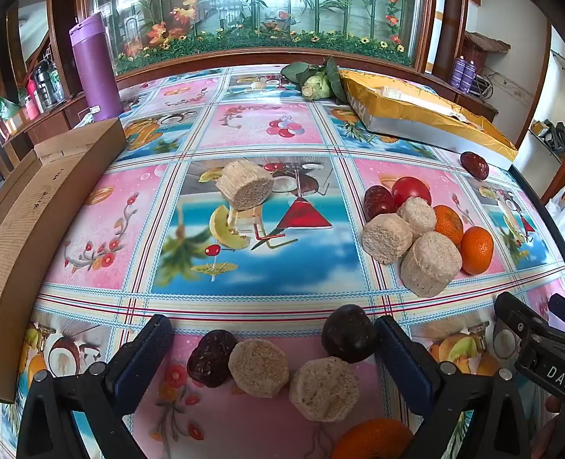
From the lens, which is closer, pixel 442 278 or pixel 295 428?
pixel 295 428

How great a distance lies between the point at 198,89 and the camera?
36.2 cm

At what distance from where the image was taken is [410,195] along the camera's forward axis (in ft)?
0.486

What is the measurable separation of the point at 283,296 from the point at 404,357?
0.069 meters

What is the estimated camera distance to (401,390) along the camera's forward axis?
0.068 meters

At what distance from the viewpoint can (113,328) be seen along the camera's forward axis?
0.330ft

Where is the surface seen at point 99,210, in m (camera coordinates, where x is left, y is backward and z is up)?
(0.158, -0.161, 0.019)

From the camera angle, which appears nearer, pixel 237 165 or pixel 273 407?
pixel 273 407

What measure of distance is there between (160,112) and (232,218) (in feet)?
0.871

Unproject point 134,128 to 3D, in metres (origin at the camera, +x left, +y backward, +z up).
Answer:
(0.205, -0.266, 0.146)

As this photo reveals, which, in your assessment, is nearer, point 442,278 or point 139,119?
point 442,278

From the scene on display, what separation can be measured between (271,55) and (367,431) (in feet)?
4.139

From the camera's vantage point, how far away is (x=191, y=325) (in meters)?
0.108

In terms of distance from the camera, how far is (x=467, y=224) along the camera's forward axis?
16.5cm

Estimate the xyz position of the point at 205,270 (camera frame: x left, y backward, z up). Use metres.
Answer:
(0.044, -0.129, -0.023)

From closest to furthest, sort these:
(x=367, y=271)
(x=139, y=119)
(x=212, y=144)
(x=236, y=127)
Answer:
(x=367, y=271), (x=212, y=144), (x=236, y=127), (x=139, y=119)

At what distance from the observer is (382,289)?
12.5 centimetres

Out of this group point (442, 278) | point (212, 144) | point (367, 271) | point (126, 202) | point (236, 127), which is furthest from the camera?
point (236, 127)

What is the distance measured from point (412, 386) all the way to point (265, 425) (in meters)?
0.064

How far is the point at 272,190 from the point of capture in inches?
6.87

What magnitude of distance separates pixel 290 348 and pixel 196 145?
0.672ft

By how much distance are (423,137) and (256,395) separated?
30.7cm

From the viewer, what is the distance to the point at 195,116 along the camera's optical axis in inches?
10.71
